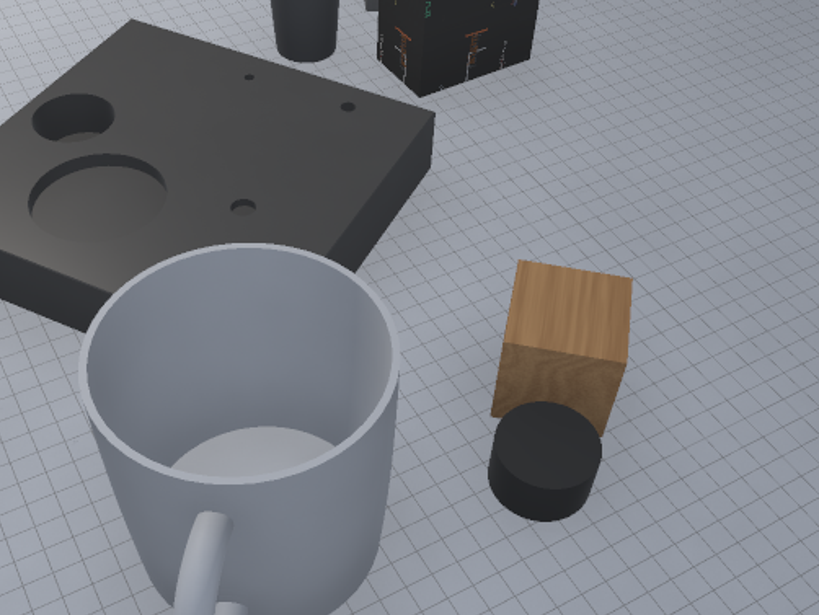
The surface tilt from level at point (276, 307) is 89°.
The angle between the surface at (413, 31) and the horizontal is 90°.
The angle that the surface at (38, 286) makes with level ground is 90°.
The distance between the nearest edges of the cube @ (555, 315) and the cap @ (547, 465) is 0.2 in.
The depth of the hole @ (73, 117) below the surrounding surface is 0.8 in.
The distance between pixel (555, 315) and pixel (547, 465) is 2.1 in.
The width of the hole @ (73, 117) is 1.4 in.
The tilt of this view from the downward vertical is 44°.
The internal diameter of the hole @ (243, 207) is 0.4 in.
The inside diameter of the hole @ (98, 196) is 2.1 in.
